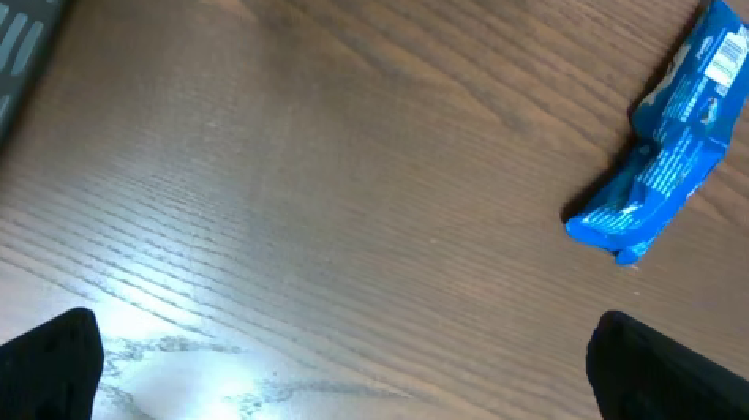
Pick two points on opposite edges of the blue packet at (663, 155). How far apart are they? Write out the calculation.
Real size: about 16.0 cm
Edges: (602, 247), (748, 31)
Size in the image = sqrt((748 - 602)^2 + (247 - 31)^2) = 261 px
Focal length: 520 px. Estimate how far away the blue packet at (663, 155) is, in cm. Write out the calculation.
Distance from the camera = focal length * real size / size in the image = 520 * 16.0 / 261 = 31.9 cm
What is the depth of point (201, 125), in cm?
28.8
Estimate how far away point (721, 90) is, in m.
0.303
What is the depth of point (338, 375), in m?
0.312
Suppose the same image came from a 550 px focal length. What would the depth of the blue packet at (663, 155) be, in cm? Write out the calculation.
Distance from the camera = focal length * real size / size in the image = 550 * 16.0 / 261 = 33.7 cm
